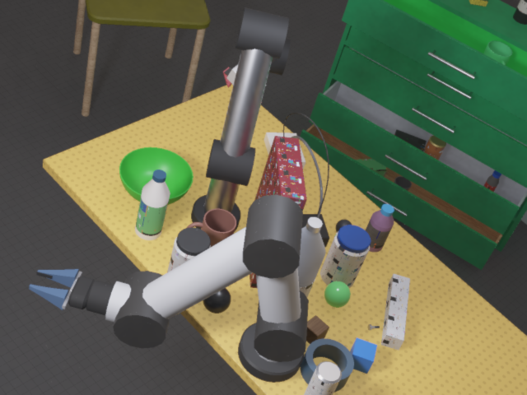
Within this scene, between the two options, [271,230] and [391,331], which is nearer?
[271,230]

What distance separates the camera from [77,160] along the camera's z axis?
2.30 metres

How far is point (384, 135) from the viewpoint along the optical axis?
11.071 feet

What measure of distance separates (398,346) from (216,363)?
91.7 cm

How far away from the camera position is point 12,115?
3448 mm

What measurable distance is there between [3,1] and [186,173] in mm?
2020

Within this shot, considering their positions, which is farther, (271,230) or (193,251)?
(193,251)

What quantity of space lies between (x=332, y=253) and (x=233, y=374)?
2.876ft

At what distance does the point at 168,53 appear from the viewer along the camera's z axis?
388.5cm

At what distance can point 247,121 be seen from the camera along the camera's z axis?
6.749 ft

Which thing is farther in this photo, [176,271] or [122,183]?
[122,183]

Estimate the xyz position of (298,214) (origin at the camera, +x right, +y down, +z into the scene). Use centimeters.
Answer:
(6.6, 3.2, 176.1)

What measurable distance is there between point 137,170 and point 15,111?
1.35 meters

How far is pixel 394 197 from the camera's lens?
3.44 meters

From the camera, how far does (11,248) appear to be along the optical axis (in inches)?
118.57

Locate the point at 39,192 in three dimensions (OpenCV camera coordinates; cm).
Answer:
(-77.6, -1.9, 321.1)

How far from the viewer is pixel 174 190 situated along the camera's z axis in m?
2.29

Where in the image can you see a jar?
(346,255)
